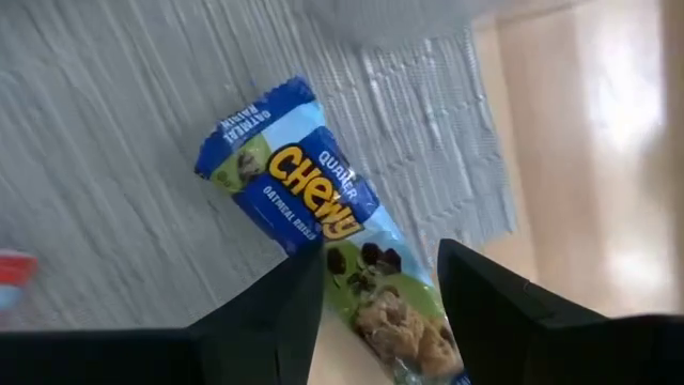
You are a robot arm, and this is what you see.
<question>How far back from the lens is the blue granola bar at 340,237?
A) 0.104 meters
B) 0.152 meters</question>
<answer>A</answer>
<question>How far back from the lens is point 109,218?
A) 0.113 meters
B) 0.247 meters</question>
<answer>A</answer>
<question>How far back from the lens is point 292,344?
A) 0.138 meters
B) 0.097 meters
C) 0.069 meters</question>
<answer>C</answer>
